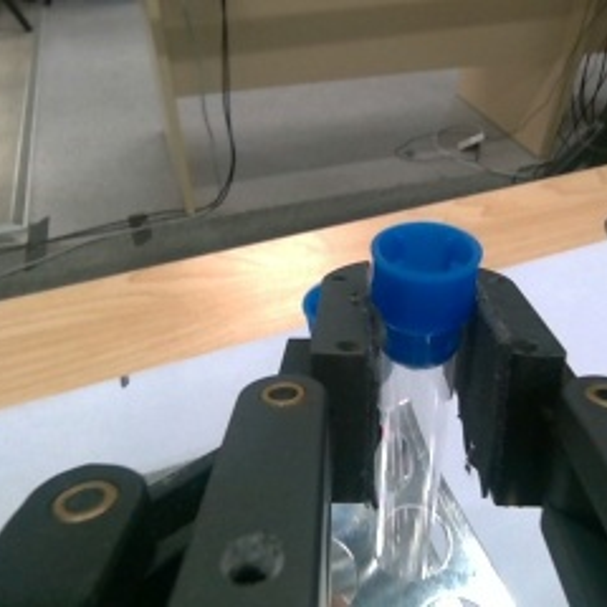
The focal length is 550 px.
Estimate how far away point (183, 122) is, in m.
1.50
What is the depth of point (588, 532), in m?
0.07
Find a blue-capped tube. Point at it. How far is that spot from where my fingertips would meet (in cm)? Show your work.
Where the fingertips would meet: at (405, 313), depth ≈ 11.2 cm
Blue-capped tube: at (426, 254), depth ≈ 10.2 cm
Forward = object depth − fingertip depth = 10.2 − 11.2 = -1.0 cm
Right of the fingertips ≈ 0.3 cm
Down from the fingertips ≈ -1.1 cm
Distance = √(forward² + right² + down²) = √((-1.0)² + 0.3² + (-1.1)²) = 1.5 cm
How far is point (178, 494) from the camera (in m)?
0.07
